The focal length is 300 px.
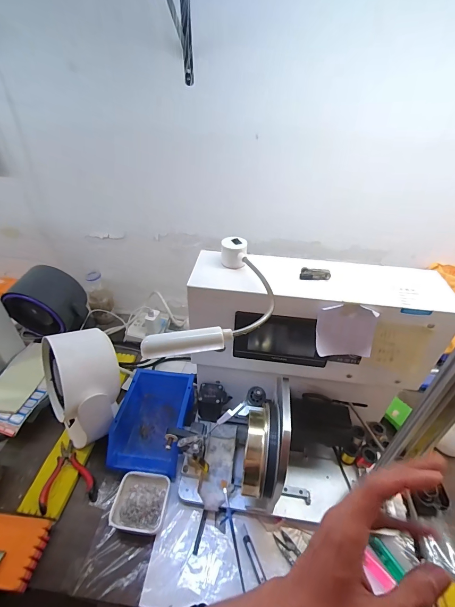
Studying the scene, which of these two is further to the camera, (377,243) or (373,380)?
(377,243)

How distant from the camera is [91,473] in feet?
1.735

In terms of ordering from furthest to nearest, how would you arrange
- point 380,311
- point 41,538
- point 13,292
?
point 13,292
point 41,538
point 380,311

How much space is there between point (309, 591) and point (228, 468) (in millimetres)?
325

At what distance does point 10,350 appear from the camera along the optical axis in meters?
0.811

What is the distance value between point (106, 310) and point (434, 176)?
2.785 feet

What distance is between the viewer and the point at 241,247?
0.424 m

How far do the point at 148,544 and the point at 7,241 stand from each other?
796mm

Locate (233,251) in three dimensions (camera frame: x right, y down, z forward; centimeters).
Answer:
(0.7, -7.1, 41.8)

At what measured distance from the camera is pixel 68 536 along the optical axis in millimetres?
462

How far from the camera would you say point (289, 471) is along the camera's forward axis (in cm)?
52.3

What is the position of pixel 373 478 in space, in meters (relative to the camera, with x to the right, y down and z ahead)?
(0.107, 0.129, 0.222)

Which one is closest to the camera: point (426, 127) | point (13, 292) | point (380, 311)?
point (380, 311)

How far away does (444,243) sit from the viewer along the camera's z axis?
667 mm

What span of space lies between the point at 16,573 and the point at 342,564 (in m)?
0.467

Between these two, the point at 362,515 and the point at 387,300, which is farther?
the point at 387,300

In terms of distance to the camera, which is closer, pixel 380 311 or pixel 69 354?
pixel 380 311

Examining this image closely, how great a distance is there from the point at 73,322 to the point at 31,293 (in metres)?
0.117

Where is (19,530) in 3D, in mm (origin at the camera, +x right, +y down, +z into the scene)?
(-313, 340, 444)

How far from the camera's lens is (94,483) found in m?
0.520

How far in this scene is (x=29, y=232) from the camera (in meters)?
0.871

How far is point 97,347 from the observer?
0.537 m

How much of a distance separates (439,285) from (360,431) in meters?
0.304
